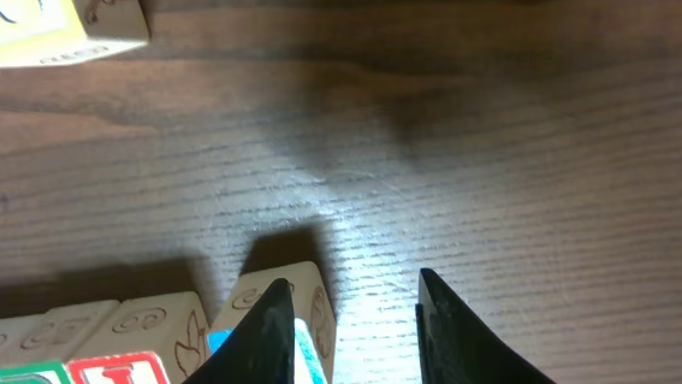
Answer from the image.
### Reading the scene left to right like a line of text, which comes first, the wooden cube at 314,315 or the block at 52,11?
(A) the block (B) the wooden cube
(A)

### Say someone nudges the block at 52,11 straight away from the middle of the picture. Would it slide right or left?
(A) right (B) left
(B)

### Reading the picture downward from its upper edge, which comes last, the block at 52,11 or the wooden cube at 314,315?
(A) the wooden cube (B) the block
(A)

